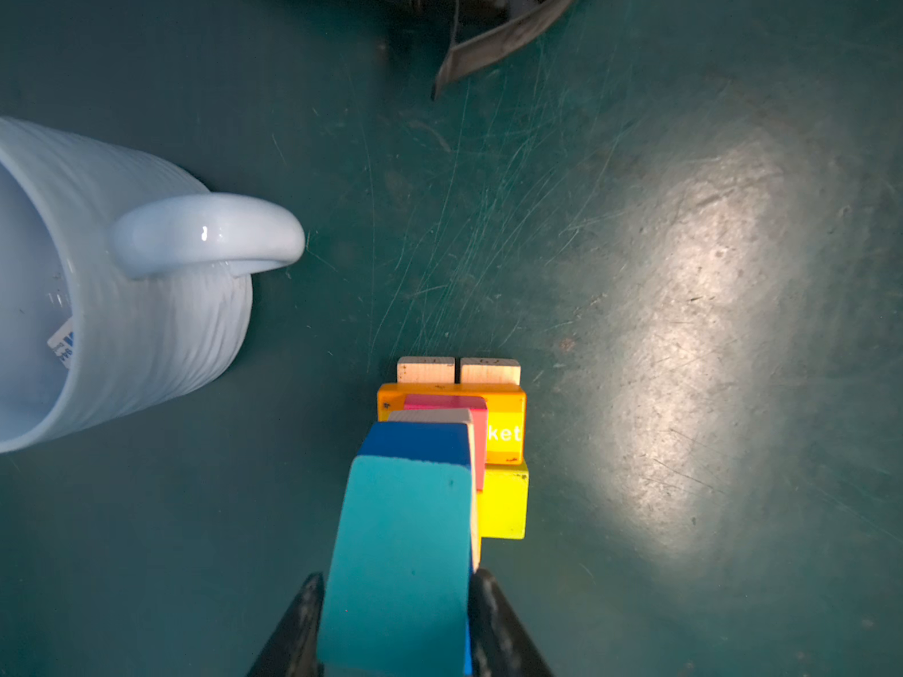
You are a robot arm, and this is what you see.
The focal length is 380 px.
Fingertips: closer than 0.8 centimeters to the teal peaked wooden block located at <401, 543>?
no
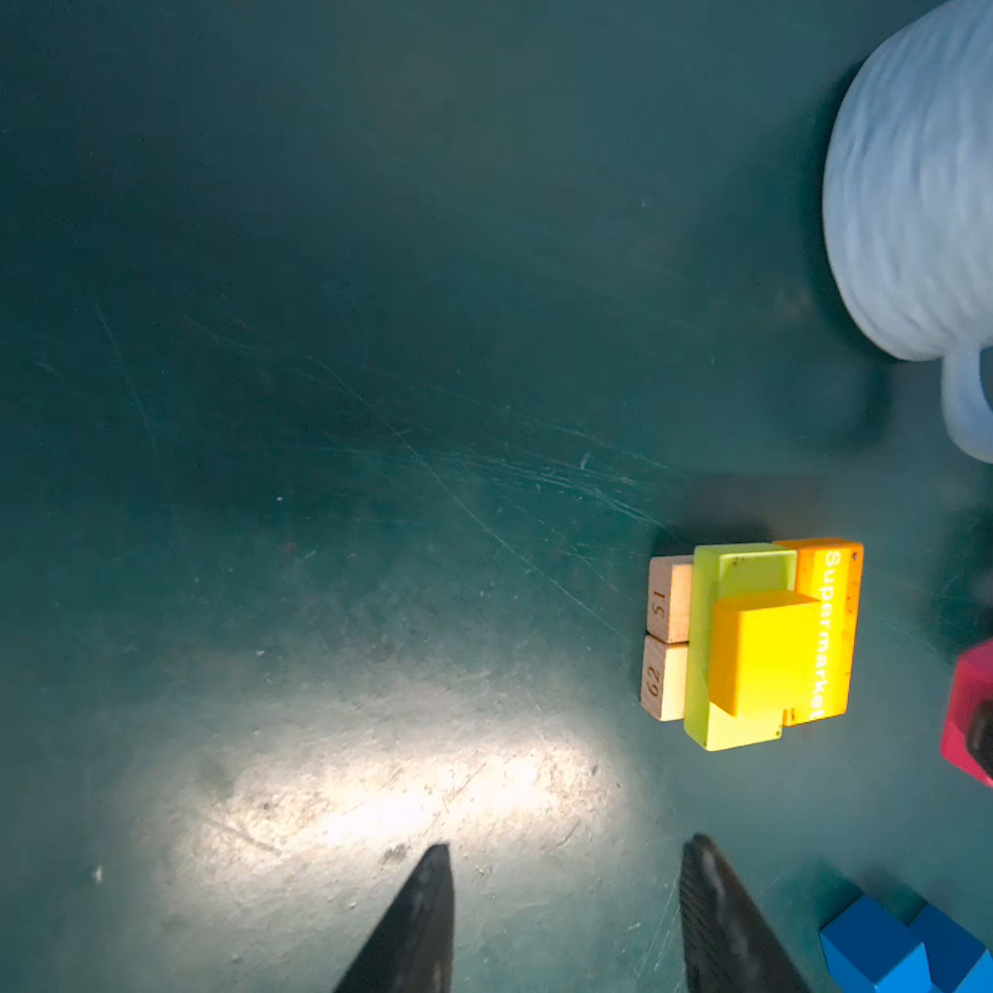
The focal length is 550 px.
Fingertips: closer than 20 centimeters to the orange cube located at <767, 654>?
yes
